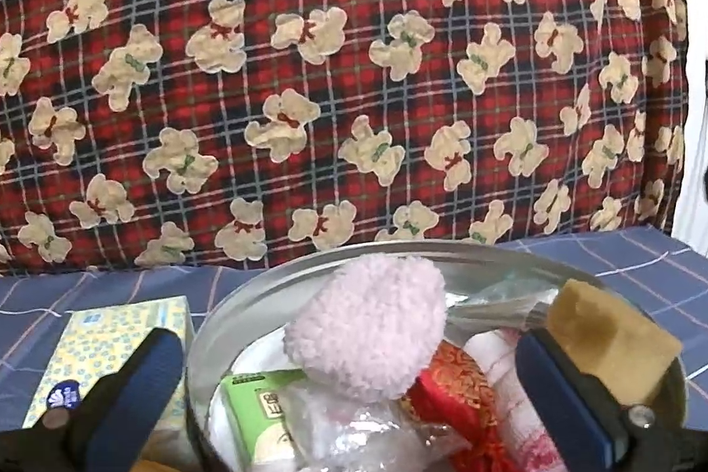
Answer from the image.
Operator: For a viewer looking at a mirror reflection of this photo, which item sits on the right-hand side, the yellow sponge at pixel (609, 338) or the pink fluffy toy at pixel (368, 332)?
Robot: The pink fluffy toy.
Operator: If the arm picks up the pink fluffy toy at pixel (368, 332) and sets it down on the yellow sponge at pixel (609, 338), is its sideways motion in the image rightward?
Robot: Yes.
Operator: Would the yellow-patterned tissue box at pixel (98, 338) sit on the right once the photo is rotated through 180 degrees?
Robot: Yes.
